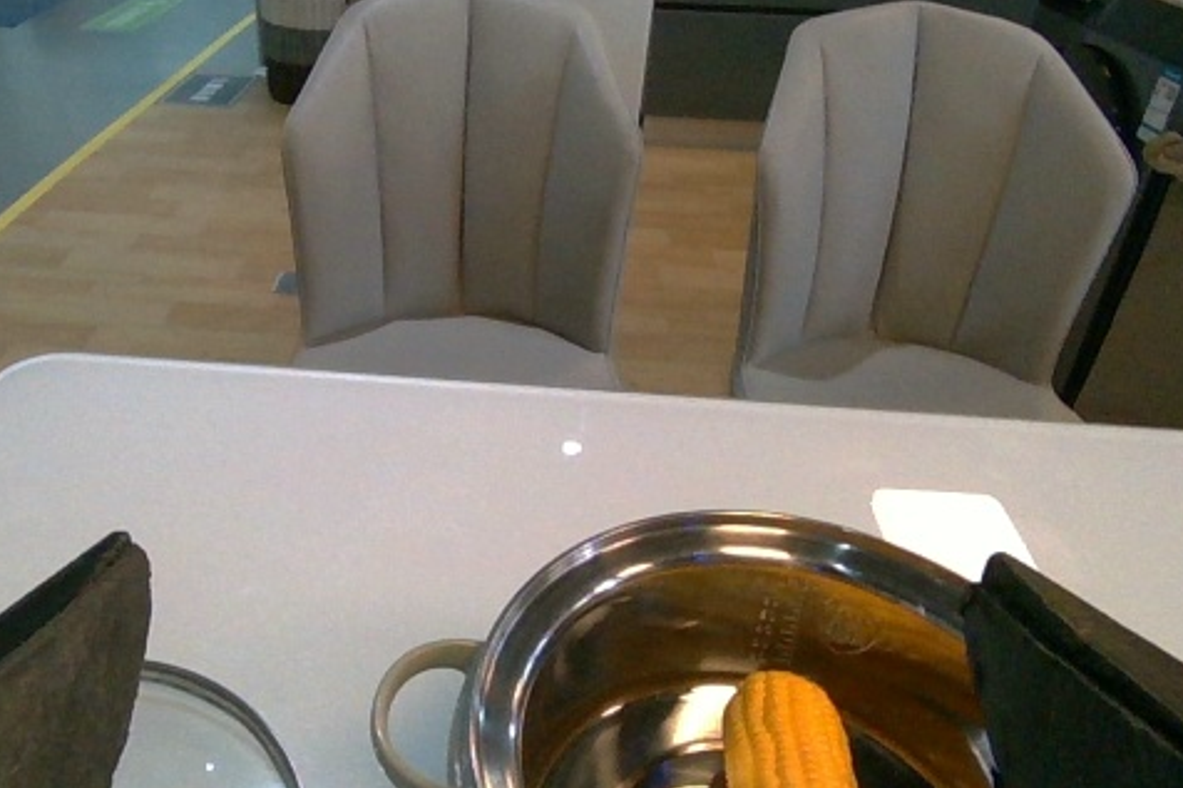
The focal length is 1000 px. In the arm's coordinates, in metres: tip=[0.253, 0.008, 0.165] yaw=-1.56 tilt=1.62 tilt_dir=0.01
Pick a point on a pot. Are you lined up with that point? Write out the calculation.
Pot: pixel (505, 664)
Spot straight below the gripper: below the picture
Error right in the picture ≈ 0.014 m
Error up in the picture ≈ 0.203 m
Picture right, in the arm's axes = (cos(yaw), sin(yaw)) = (cos(-1.56), sin(-1.56)) = (0.011, -1.000)
Picture up, in the arm's axes = (-sin(yaw), cos(yaw)) = (1.000, 0.011)
Move = error right × picture right + error up × picture up = 0.014 × (0.011, -1.000) + 0.203 × (1.000, 0.011) = (0.203, -0.012) m
Target = tip + move = (0.253, 0.008) + (0.203, -0.012) = (0.456, -0.004) m
Length of the move = √(0.203² + (-0.012)²) = 0.203 m
Lined up (within 0.02 m)? 0.203 ≥ 0.02, so no
